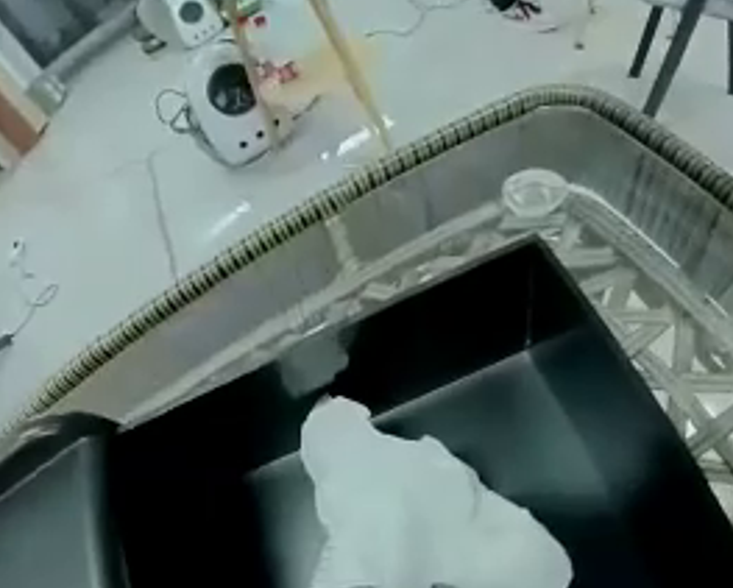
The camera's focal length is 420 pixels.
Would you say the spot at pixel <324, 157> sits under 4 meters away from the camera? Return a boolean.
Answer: true
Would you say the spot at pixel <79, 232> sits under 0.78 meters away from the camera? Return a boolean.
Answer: false
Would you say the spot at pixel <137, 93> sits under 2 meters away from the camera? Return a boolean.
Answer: false
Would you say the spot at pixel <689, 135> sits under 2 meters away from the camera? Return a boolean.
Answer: true
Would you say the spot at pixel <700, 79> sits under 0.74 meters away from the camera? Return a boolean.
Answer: false
